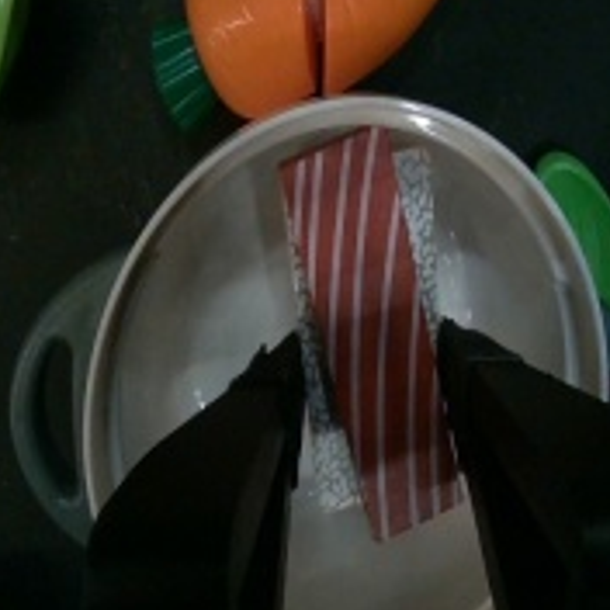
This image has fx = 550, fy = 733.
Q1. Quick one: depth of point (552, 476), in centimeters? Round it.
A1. 8 centimeters

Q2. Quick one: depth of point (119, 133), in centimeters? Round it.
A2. 15 centimeters

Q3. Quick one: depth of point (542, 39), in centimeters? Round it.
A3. 15 centimeters

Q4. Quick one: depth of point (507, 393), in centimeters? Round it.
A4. 10 centimeters

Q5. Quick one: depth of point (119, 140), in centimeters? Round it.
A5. 15 centimeters

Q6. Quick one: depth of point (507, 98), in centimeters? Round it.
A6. 16 centimeters

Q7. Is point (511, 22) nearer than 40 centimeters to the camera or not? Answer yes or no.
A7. yes

